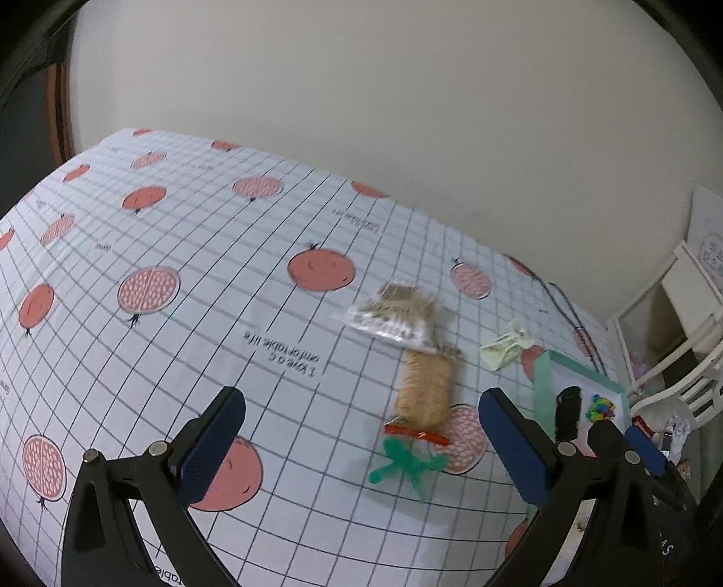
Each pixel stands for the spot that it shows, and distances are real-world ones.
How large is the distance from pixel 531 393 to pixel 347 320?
230 mm

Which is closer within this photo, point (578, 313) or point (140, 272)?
point (140, 272)

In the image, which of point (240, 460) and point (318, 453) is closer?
point (240, 460)

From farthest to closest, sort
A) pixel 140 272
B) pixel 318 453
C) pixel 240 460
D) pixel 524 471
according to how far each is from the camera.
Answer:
pixel 140 272 → pixel 318 453 → pixel 240 460 → pixel 524 471

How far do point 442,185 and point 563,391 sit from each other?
15.10 inches

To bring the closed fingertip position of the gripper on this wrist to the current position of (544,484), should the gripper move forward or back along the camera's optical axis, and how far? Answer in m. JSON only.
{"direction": "back", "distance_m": 0.076}

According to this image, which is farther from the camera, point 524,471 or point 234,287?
point 234,287

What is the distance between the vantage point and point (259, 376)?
8.00 inches

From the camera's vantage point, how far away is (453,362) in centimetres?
23.5

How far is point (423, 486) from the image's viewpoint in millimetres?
184

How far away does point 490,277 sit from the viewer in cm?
37.4

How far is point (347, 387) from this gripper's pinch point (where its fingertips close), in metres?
0.094

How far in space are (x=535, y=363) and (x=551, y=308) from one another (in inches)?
6.32

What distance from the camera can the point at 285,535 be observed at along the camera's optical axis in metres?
0.138

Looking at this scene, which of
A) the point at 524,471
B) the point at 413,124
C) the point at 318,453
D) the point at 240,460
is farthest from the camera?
the point at 413,124

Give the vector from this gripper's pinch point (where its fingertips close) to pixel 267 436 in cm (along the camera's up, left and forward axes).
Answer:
(-5.6, 6.7, 4.8)

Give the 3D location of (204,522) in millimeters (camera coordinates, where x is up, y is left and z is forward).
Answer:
(-144, 106, 125)

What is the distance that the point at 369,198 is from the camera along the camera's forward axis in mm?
401

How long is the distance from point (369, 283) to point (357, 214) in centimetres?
12.7

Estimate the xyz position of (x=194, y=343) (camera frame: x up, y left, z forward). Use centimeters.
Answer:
(-2.7, 13.7, 20.1)

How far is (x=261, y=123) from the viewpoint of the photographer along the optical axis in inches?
16.61

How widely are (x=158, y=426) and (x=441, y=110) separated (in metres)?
0.532

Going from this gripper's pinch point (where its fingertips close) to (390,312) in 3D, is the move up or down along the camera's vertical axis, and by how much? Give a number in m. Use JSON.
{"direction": "up", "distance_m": 0.034}

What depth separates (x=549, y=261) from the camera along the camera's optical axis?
46.8 cm

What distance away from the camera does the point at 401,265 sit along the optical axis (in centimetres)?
32.8

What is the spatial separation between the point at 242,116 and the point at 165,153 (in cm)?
17.0

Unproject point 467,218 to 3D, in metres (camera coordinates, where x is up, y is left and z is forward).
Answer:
(0.174, -0.201, 0.475)
